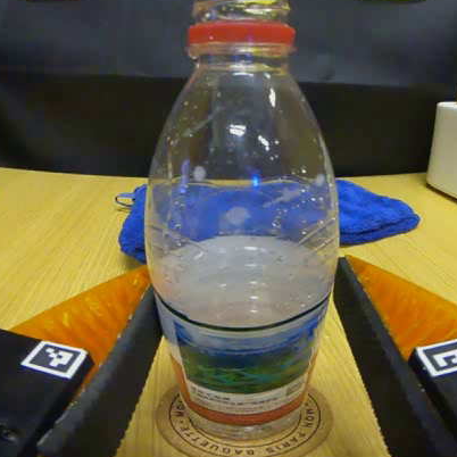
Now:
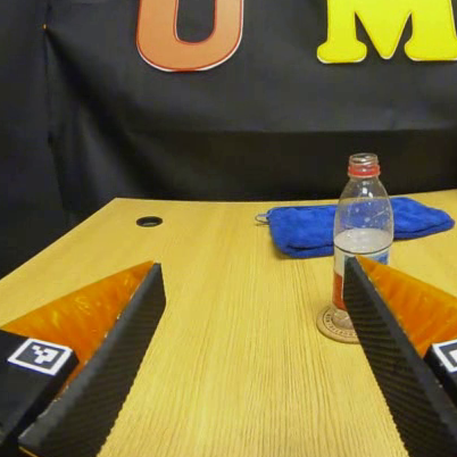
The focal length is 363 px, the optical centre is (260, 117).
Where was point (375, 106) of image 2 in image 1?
[304, 49]
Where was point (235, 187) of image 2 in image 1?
[107, 154]
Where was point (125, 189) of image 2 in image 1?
out of view
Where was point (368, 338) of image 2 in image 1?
on the gripper
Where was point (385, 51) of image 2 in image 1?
out of view
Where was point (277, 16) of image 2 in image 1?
out of view
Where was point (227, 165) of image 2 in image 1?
[94, 126]
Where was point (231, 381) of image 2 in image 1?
out of view
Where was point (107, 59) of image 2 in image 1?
out of view
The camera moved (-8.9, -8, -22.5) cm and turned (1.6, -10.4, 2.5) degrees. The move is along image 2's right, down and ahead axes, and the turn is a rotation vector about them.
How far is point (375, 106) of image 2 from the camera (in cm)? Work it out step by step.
In image 1: (304, 49)
Lens distortion: too large to triangulate
Estimated depth: about 74.4 cm
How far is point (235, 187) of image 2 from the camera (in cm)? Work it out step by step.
In image 1: (107, 154)
Lens distortion: too large to triangulate
Estimated depth: about 80.4 cm
